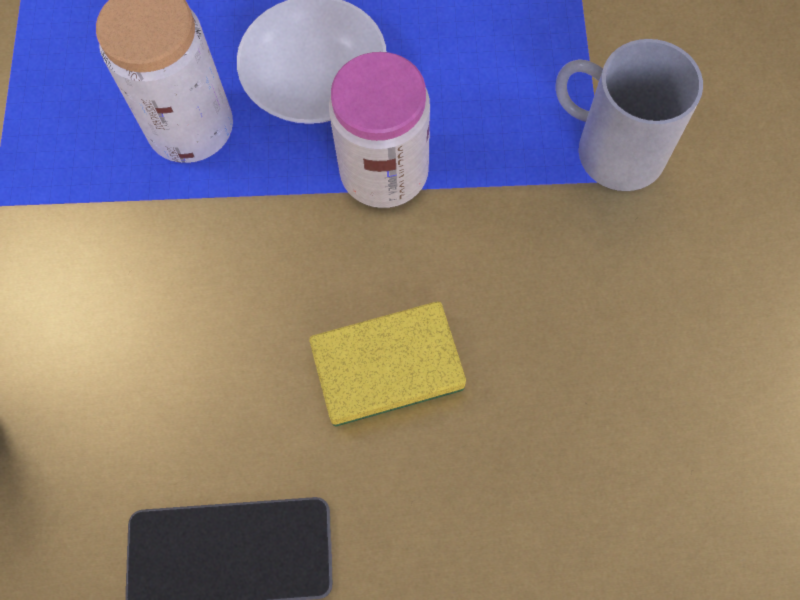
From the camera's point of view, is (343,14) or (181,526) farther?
(343,14)

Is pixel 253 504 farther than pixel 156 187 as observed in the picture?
No

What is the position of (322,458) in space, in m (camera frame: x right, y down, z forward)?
(-0.063, 0.128, 0.727)

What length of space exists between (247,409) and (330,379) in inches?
3.03

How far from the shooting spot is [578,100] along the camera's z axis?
838 millimetres

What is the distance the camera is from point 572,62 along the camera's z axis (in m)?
0.75

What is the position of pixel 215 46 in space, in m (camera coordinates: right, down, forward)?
(-0.178, -0.245, 0.867)

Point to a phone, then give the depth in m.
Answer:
(231, 551), 0.695 m

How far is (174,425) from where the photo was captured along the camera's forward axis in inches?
29.10

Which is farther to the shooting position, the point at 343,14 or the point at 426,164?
the point at 343,14

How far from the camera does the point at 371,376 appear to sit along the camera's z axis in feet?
2.38

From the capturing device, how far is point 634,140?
72.5 centimetres

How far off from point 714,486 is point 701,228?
0.740ft

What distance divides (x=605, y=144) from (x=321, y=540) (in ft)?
1.30

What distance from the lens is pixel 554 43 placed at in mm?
860

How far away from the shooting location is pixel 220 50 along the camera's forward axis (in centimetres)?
86.5

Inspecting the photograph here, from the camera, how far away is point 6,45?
0.87 m

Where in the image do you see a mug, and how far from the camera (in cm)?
(642, 93), 79.1 cm

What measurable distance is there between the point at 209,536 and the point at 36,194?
353 mm
